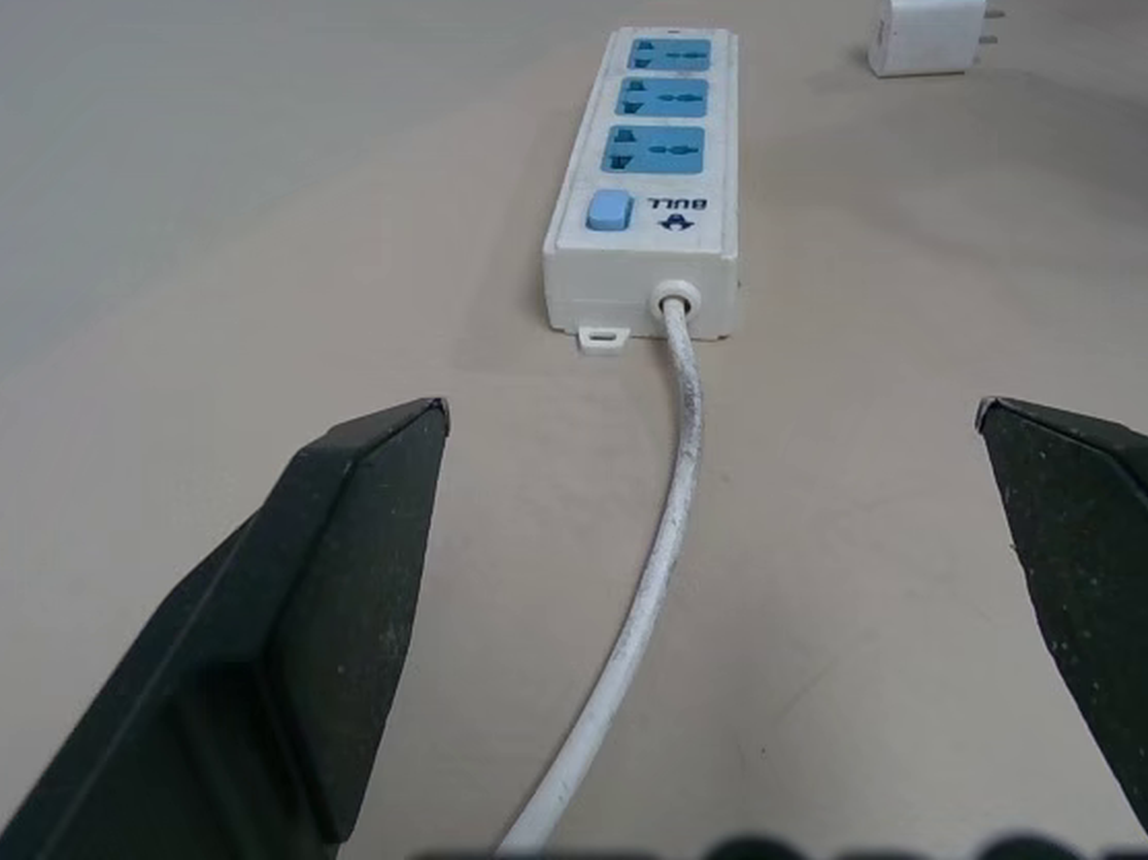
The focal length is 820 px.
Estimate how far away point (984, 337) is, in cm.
24.4
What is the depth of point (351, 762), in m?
0.070
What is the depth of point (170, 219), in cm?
30.2
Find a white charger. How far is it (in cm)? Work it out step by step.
Position in the image: (930, 25)
Endpoints: (875, 32), (982, 27)
Apparent span = √((982 − 875)² + (32 − 27)²) = 107 px
Actual span ≈ 4.7 cm
Distance = focal length × actual span ÷ apparent span = 820 × 4.7 ÷ 107 = 36.0 cm
